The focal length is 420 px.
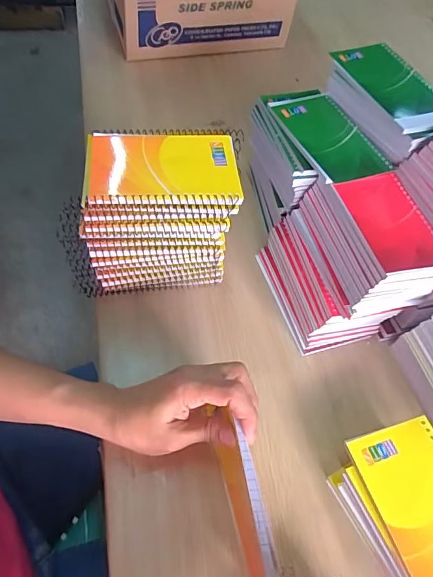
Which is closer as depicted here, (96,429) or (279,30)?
(96,429)

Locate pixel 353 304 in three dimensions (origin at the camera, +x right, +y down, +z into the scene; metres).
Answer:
(0.122, 0.011, 0.394)

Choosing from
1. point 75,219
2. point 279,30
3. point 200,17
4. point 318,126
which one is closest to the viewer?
point 75,219

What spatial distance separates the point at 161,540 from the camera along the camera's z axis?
1.178 feet

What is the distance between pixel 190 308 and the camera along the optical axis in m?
0.457

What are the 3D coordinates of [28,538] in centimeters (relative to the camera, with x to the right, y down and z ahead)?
(-19.4, 25.1, 43.8)

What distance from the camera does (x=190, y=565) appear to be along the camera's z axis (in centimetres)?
35.1

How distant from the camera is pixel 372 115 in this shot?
1.467ft

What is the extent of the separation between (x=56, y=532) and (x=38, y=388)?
321mm

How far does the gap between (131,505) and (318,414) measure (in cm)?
19.2

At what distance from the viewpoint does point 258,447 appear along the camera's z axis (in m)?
0.393

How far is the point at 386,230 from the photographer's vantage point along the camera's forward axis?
15.43 inches

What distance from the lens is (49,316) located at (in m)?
1.500

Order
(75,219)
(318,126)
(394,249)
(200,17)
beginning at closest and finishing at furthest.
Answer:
(75,219) < (394,249) < (318,126) < (200,17)

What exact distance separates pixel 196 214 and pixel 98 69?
51.3 cm

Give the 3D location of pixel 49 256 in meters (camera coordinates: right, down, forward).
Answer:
(-0.684, -0.138, 1.633)

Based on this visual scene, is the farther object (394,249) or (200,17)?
(200,17)

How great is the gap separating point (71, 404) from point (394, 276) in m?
0.293

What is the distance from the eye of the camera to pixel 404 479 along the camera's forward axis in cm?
37.5

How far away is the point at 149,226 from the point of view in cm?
36.9

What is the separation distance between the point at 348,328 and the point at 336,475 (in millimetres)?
135

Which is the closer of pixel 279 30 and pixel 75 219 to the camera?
pixel 75 219

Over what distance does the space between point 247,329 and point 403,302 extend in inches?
6.14
